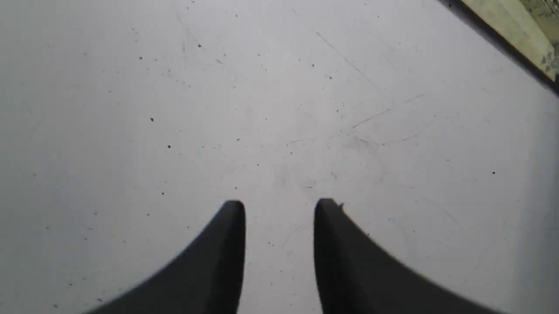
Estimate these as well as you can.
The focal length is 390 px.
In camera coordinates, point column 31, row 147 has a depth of 171 mm.
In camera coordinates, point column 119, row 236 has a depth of 189 mm.
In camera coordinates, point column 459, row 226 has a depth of 291 mm.
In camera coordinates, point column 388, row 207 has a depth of 261 mm.
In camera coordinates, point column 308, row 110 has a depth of 230 mm.
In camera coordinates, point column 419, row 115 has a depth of 267 mm.
